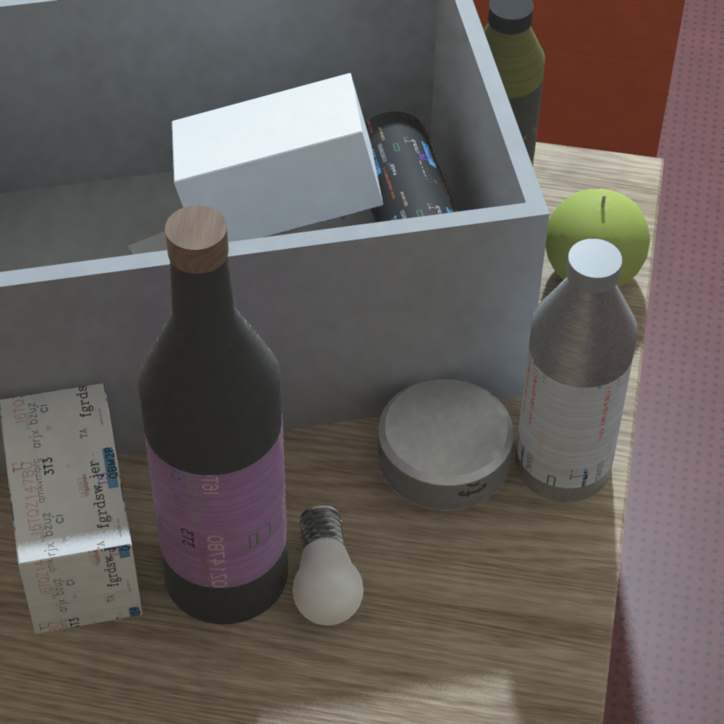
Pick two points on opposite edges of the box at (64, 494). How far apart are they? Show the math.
True size: about 14.2 cm
Edges: (47, 391), (86, 624)
Apparent size = sqrt((86 - 47)^2 + (624 - 391)^2) = 236 px
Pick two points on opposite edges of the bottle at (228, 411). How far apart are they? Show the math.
True size: about 7.4 cm
Edges: (143, 423), (280, 405)
Apparent size = sqrt((280 - 143)^2 + (423 - 405)^2) = 138 px
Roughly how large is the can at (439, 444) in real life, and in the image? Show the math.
True size: about 8.4 cm
Edges: (378, 444), (512, 444)
Apparent size = 512 - 378 = 134 px
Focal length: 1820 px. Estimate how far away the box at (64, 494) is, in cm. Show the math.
Distance from the camera = focal length * true size / apparent size = 1820 * 14.2 / 236 = 109.5 cm
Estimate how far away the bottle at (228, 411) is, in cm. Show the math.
Distance from the camera = focal length * true size / apparent size = 1820 * 7.4 / 138 = 97.6 cm
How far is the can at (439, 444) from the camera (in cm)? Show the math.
Distance from the camera = focal length * true size / apparent size = 1820 * 8.4 / 134 = 114.1 cm
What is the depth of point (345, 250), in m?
1.064
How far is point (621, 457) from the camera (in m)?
1.171
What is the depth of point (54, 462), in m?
1.071
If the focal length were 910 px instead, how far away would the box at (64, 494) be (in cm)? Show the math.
Distance from the camera = focal length * true size / apparent size = 910 * 14.2 / 236 = 54.8 cm
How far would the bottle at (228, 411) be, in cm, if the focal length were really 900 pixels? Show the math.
Distance from the camera = focal length * true size / apparent size = 900 * 7.4 / 138 = 48.3 cm
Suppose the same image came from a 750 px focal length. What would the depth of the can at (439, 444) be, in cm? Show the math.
Distance from the camera = focal length * true size / apparent size = 750 * 8.4 / 134 = 47.0 cm
